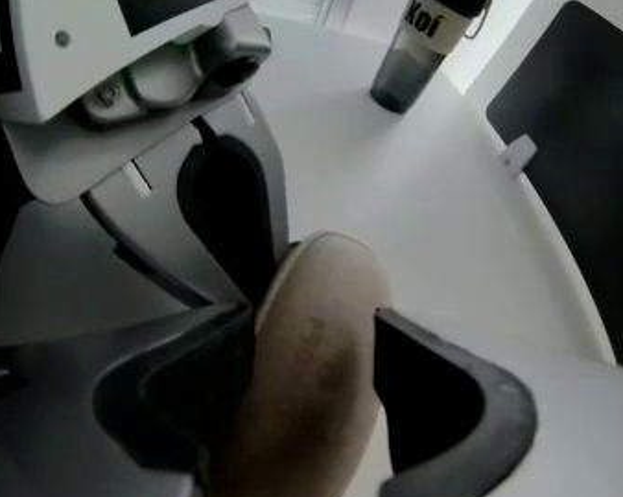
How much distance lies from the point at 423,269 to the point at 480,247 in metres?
0.09

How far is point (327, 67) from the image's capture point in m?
0.35

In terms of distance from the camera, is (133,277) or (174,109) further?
(133,277)

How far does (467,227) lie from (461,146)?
15.0 cm

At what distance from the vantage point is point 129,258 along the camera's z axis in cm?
11.5

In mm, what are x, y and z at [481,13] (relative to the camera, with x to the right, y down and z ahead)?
(200, -253, 209)

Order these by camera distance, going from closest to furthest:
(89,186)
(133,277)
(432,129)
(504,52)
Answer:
(89,186)
(133,277)
(432,129)
(504,52)

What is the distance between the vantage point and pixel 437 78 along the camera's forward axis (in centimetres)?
44.9

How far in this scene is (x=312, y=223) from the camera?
246mm

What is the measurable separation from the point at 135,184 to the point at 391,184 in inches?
9.99

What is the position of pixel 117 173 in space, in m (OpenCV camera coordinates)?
(-0.075, -0.025, 0.092)

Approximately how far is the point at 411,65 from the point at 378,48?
21.7 cm

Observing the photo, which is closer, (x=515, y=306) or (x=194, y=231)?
(x=194, y=231)

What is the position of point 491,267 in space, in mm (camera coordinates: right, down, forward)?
(197, 30, 285)

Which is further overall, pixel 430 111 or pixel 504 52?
pixel 504 52

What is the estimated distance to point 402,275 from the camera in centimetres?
25.2

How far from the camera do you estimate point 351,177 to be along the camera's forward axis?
0.28m

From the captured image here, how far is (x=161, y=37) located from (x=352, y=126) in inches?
11.15

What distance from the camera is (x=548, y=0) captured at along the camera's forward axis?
1.041ft

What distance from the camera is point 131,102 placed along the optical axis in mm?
77

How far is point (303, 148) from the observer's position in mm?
277

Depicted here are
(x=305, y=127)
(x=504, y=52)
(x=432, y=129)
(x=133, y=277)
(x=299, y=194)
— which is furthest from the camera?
(x=504, y=52)

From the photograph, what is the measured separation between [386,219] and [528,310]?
197 millimetres
